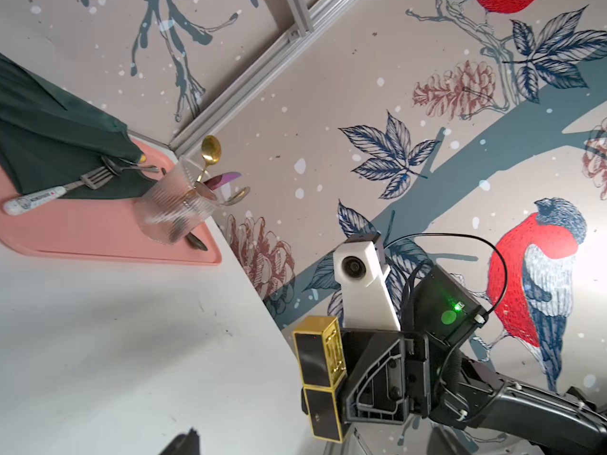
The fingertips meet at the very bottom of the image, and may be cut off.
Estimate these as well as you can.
Input: How far ahead along the tool axis is the gold-and-black lipstick seen at 318,363 from the TCP?
Output: 88 millimeters in the pointing direction.
